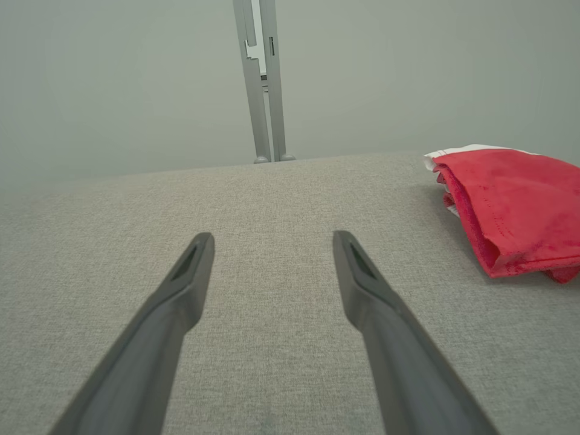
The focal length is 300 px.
[request] Please determine whether point (x=504, y=398) is closer to the camera than point (x=528, y=60). Reply YES or NO.
[reply] YES
[request] Find a folded garment and give the pixel. Write can't see it for anything that's not in the picture.
[reply] (x=534, y=205)
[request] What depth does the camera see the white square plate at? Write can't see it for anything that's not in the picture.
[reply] can't see it
[request] Report the depth value at point (x=516, y=366).
[reply] around 18.6 cm
